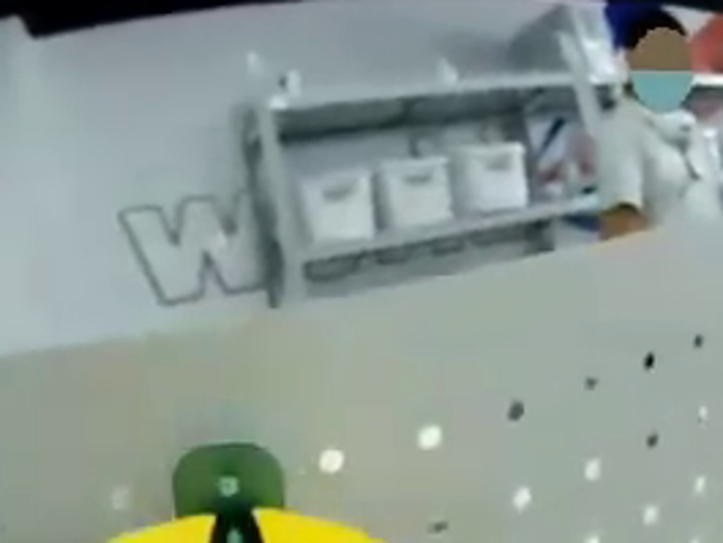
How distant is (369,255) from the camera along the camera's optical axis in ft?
8.26

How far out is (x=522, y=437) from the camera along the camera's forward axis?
0.15 m

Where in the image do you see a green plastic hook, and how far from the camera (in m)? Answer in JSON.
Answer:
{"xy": [227, 487], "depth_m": 0.110}

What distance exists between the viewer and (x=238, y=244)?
8.396ft

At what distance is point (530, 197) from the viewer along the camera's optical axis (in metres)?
2.94

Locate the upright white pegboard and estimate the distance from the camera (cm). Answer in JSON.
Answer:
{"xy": [653, 478], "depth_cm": 16.5}

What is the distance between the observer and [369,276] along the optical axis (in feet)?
8.43

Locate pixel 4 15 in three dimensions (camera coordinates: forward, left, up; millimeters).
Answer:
(2060, 1556, 1173)

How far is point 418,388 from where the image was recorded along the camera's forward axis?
0.471 ft

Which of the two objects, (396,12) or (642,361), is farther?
(396,12)

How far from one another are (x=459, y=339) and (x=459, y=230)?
84.44 inches

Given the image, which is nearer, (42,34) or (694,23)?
(42,34)

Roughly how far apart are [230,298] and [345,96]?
3.360ft

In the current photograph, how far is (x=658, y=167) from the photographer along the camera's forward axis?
1.49 meters

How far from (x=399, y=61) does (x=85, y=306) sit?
6.285 ft

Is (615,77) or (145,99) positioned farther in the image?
(615,77)

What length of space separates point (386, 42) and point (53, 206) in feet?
5.90

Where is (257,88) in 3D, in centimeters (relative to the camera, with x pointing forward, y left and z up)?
(199.3, 35.8, 65.8)

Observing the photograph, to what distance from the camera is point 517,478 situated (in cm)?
15.0
